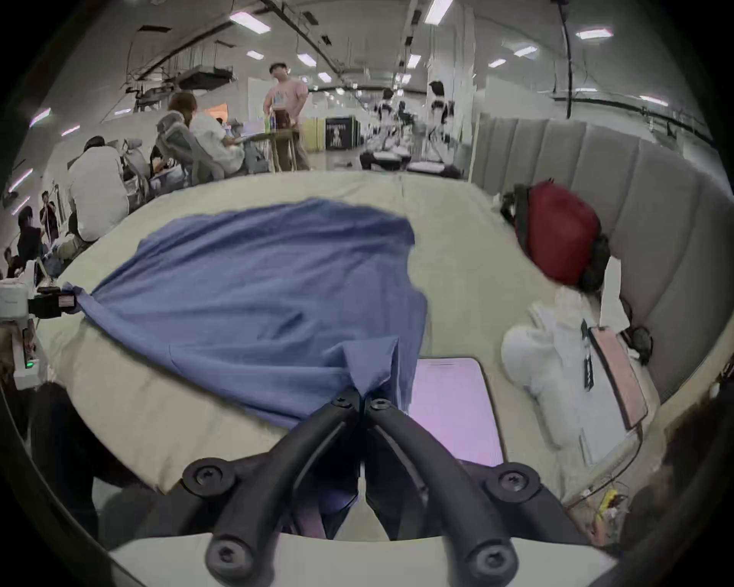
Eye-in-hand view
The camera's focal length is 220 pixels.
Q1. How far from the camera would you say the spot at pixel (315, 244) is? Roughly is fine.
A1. 34 centimetres

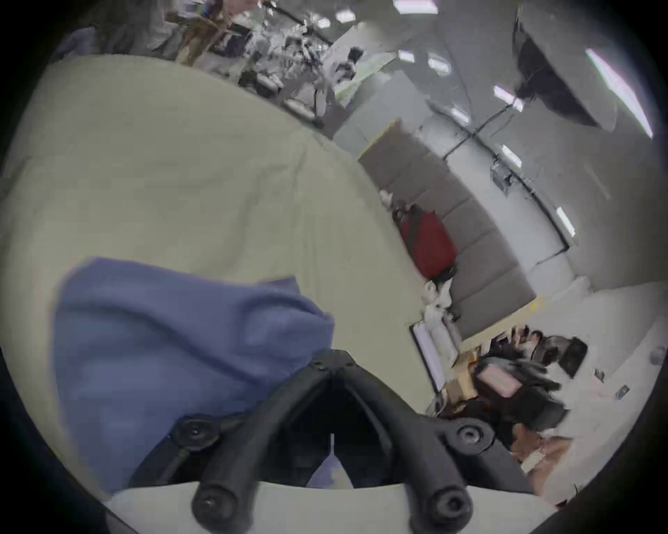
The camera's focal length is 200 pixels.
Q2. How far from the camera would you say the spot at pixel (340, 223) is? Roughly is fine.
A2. 43 centimetres

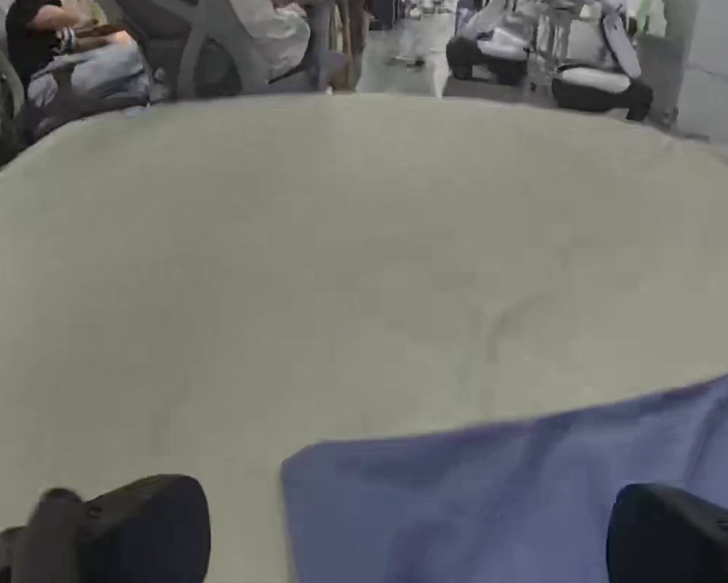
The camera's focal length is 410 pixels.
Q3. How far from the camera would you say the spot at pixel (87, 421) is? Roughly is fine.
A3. 22 centimetres

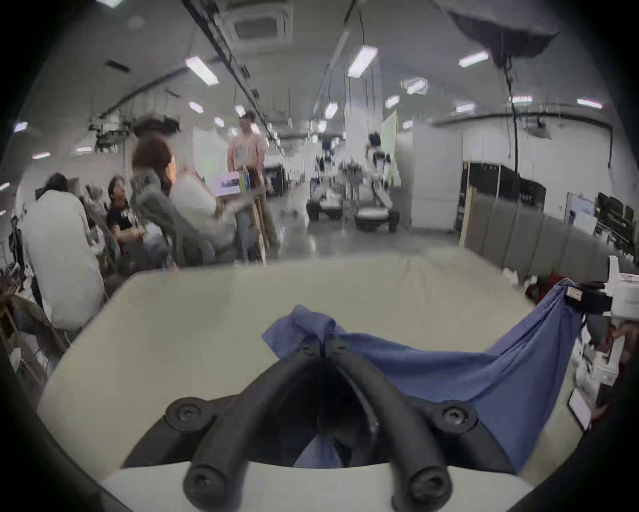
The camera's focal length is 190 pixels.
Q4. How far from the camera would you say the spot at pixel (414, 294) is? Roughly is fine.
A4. 62 centimetres

